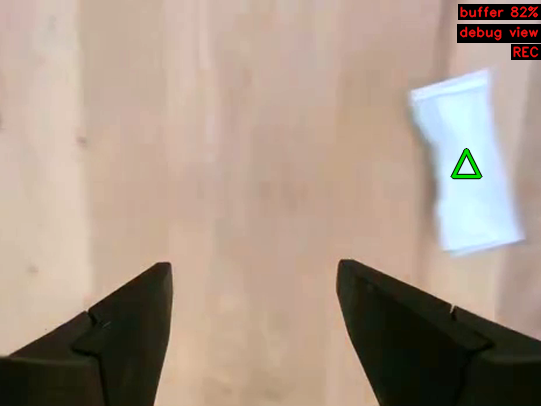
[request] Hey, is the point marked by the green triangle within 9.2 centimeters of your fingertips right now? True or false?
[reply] False.
